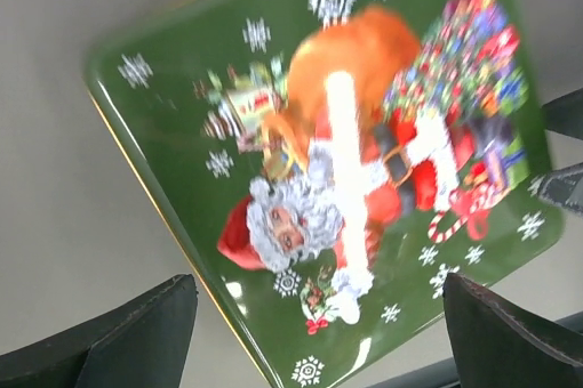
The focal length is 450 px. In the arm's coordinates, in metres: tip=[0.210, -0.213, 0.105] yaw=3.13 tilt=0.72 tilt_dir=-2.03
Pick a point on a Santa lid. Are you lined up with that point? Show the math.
Santa lid: at (234, 244)
Where the gripper would land if it went straight down: (292, 259)
Error right in the picture ~ -0.022 m
Error up in the picture ~ 0.009 m
Picture right, in the arm's axes = (cos(yaw), sin(yaw)) = (cos(3.13), sin(3.13)) = (-1.000, 0.012)
Picture up, in the arm's axes = (-sin(yaw), cos(yaw)) = (-0.012, -1.000)
Move = error right * picture right + error up * picture up = -0.022 * (-1.000, 0.012) + 0.009 * (-0.012, -1.000) = (0.022, -0.009) m
Goal = tip + move = (0.210, -0.213) + (0.022, -0.009) = (0.232, -0.222) m
Distance to move = sqrt(0.022**2 + (-0.009)**2) = 0.024 m
Lined up (within 0.02 m)? 0.024 >= 0.02, so no
